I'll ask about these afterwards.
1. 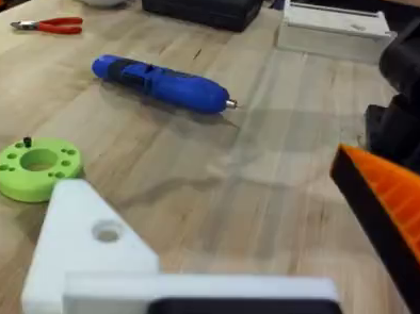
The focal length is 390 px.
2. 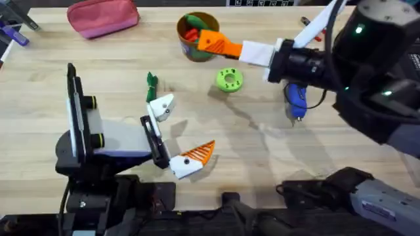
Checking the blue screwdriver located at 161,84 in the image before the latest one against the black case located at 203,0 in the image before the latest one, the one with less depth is the blue screwdriver.
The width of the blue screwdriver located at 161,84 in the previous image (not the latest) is 4.3 centimeters.
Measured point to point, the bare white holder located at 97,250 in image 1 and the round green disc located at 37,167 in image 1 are 31.7 centimeters apart.
